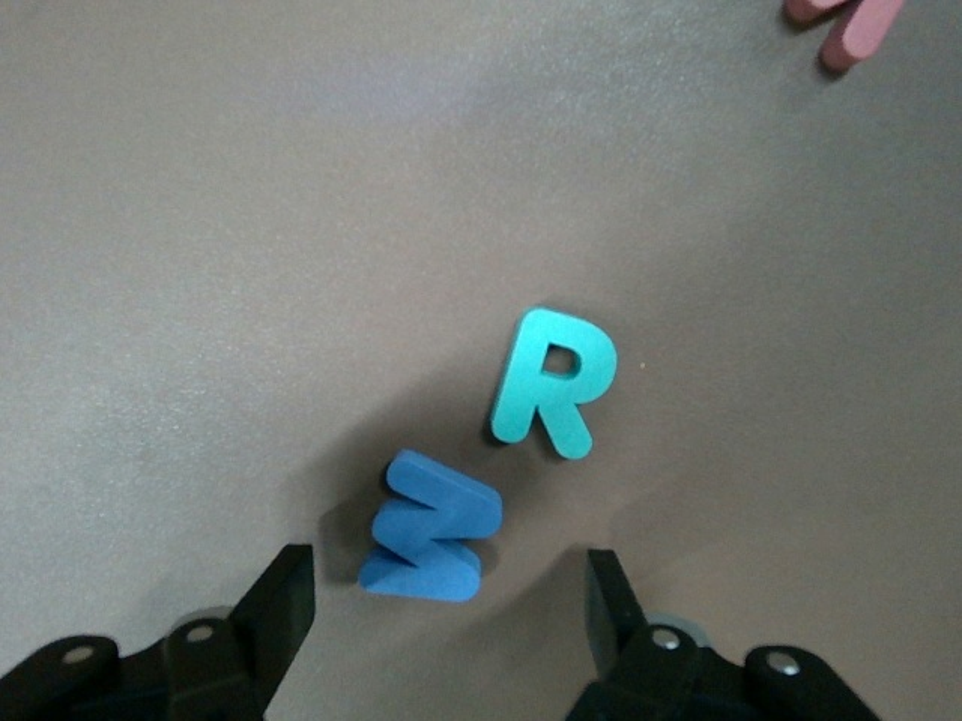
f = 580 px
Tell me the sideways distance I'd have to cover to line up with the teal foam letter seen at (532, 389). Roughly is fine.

0.02 m to the right

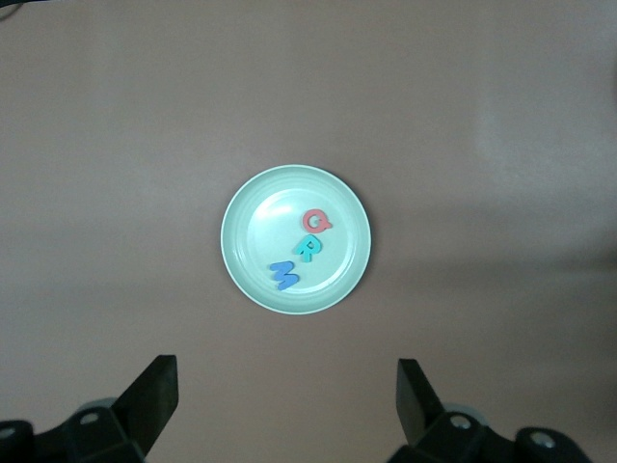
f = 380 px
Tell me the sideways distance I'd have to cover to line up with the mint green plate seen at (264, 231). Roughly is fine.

0.06 m to the left

